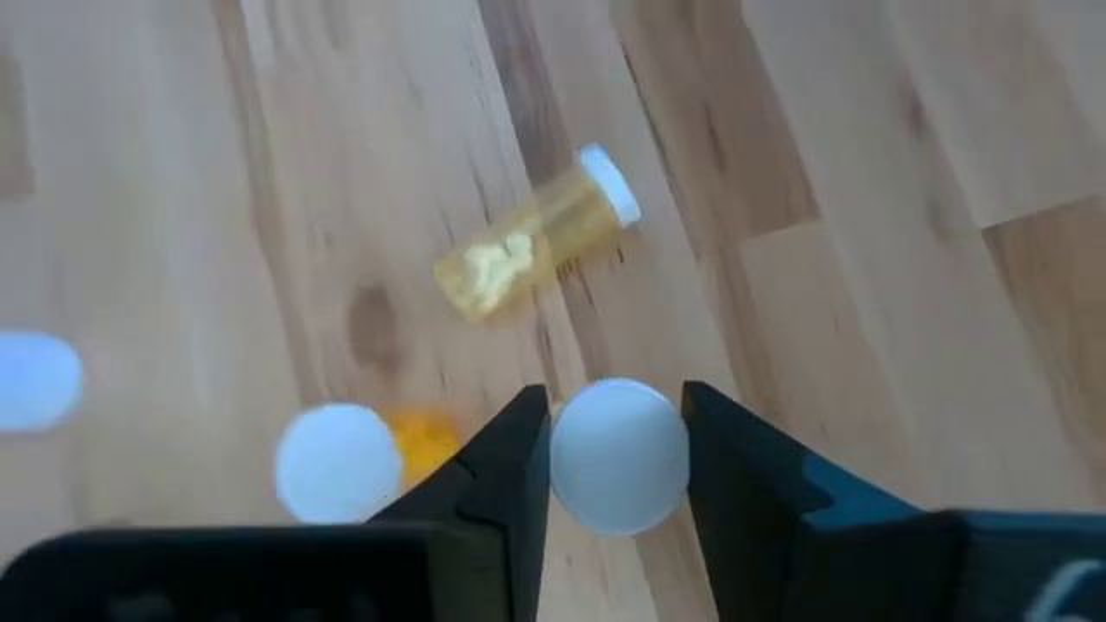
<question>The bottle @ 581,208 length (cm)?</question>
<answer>Roughly 6.7 centimeters at its longest.</answer>
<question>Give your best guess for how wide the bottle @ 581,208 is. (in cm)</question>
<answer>Best guess: 2.3 centimeters.</answer>
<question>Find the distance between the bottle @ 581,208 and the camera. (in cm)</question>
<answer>It's about 18.1 centimeters away.</answer>
